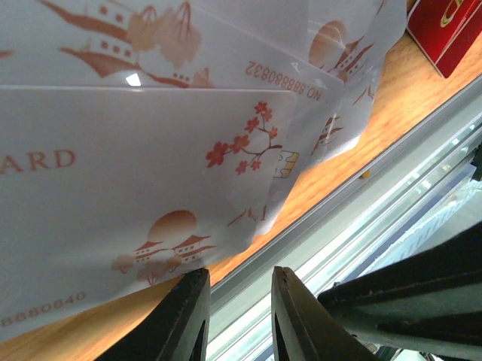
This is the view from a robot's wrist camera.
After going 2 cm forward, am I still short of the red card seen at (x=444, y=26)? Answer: yes
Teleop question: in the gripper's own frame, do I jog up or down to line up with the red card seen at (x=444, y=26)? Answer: up
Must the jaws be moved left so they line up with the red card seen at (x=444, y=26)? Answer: no
